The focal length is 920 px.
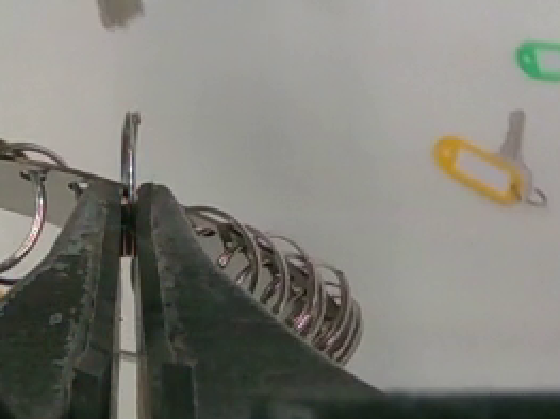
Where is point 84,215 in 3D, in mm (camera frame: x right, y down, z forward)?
(-27, 1, 123)

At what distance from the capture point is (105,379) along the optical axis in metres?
0.076

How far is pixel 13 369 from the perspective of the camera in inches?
3.04

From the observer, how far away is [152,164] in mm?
410

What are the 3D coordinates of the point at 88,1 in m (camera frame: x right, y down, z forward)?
(-0.093, -0.101, 0.428)

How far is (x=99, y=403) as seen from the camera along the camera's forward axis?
68 mm

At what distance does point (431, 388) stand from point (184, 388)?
0.375m

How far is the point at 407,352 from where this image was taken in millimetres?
429

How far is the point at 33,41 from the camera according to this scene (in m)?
0.409

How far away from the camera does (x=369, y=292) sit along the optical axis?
1.417ft

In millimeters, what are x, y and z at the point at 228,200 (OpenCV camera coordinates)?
(-25, -4, 420)

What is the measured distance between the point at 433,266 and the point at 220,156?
0.371ft

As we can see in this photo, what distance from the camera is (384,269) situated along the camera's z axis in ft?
1.443

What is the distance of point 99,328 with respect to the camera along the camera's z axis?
0.296 ft
